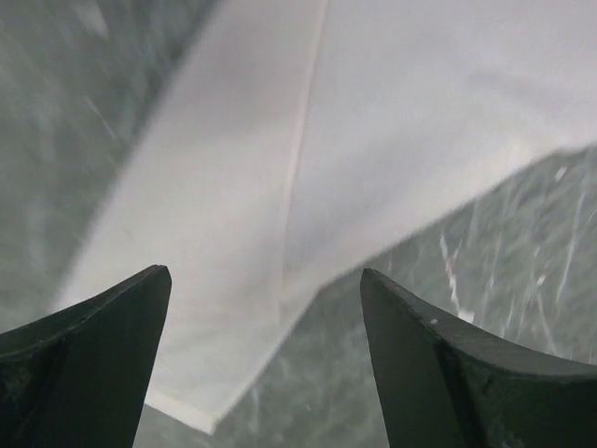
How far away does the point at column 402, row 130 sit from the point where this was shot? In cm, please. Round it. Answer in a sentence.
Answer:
The point at column 402, row 130 lies at roughly 30 centimetres from the camera.
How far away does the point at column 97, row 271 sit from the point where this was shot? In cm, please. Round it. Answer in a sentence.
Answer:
The point at column 97, row 271 lies at roughly 26 centimetres from the camera.
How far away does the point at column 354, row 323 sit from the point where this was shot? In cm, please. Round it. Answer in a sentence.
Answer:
The point at column 354, row 323 lies at roughly 33 centimetres from the camera.
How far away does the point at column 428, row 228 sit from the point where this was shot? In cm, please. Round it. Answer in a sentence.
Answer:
The point at column 428, row 228 lies at roughly 32 centimetres from the camera.
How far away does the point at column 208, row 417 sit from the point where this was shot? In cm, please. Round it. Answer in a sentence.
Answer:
The point at column 208, row 417 lies at roughly 31 centimetres from the camera.
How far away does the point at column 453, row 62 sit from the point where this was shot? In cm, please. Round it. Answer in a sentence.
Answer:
The point at column 453, row 62 lies at roughly 30 centimetres from the camera.
